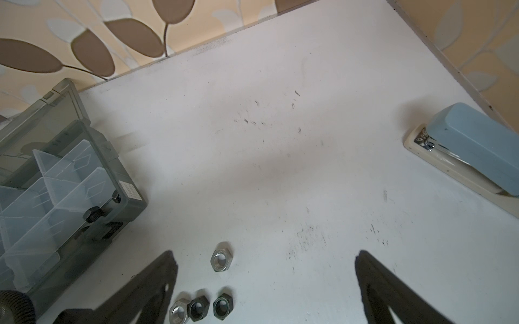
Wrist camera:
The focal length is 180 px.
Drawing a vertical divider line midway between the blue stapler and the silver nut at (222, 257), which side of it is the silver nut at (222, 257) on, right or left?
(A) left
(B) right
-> (A)
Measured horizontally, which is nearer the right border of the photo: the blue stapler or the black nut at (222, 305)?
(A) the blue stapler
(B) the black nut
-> (A)
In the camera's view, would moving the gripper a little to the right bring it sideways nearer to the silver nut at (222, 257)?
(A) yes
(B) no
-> (B)
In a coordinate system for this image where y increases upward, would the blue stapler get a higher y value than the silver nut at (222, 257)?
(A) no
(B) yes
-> (B)
